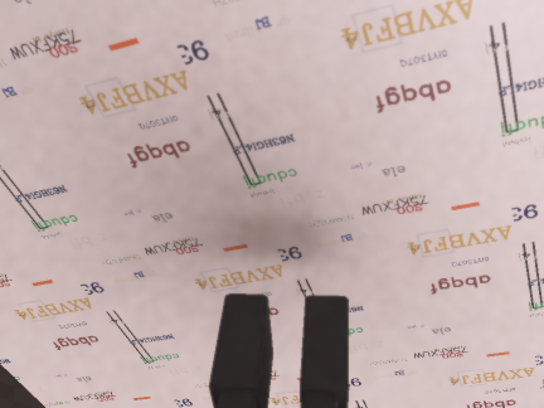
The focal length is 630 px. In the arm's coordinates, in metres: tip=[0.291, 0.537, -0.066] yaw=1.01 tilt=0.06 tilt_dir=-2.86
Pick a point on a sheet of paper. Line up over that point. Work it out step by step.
Sheet of paper: at (325, 145)
Where the gripper would land: (299, 245)
Gap right in the image ≈ 0.006 m
Gap up in the image ≈ 0.031 m
Image right, in the arm's axes = (cos(yaw), sin(yaw)) = (cos(1.01), sin(1.01)) = (0.532, 0.847)
Image up, in the arm's axes = (-sin(yaw), cos(yaw)) = (-0.847, 0.532)
Move = gap right · image right + gap up · image up = 0.006 · (0.532, 0.847) + 0.031 · (-0.847, 0.532) = (-0.023, 0.022) m
Goal = tip + move = (0.291, 0.537) + (-0.023, 0.022) = (0.268, 0.559) m
Distance to move = √((-0.023)² + 0.022²) = 0.032 m
Lined up already (within 0.02 m)? 0.032 ≥ 0.02, so no
